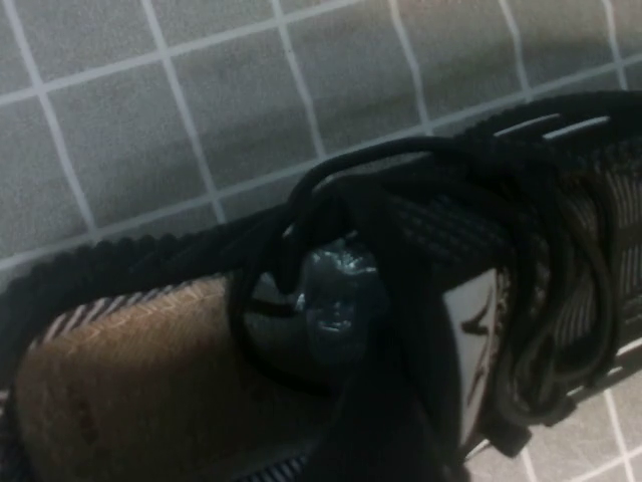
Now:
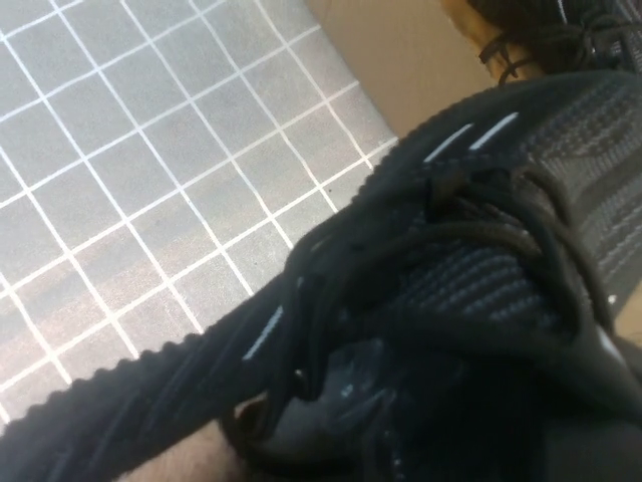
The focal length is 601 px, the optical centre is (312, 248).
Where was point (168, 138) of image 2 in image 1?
out of view
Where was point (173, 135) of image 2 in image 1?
out of view
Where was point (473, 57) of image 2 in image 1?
out of view
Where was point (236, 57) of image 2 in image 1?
out of view
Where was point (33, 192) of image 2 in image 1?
out of view
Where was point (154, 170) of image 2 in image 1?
out of view
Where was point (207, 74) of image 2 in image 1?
out of view
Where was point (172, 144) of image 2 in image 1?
out of view
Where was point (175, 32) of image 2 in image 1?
out of view
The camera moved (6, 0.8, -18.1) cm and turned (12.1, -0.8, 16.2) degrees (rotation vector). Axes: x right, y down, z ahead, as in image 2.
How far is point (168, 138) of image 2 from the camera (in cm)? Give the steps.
In image 1: out of view, so can't triangulate
Estimated depth: about 39.9 cm
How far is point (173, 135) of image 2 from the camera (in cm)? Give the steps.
In image 1: out of view, so can't triangulate
Estimated depth: about 40.0 cm
